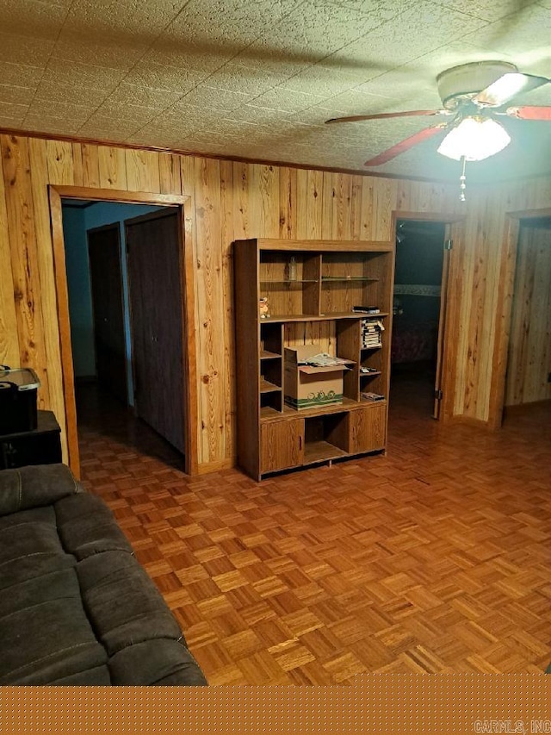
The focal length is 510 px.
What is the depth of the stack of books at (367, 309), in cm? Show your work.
Edge pixels: (352, 309), (380, 310)
Real size ≈ 21.7 cm
Apparent size = √((380 - 352)² + (310 - 309)²) = 28 px
Depth = focal length · real size / apparent size = 510 · 21.7 / 28 = 395.2 cm
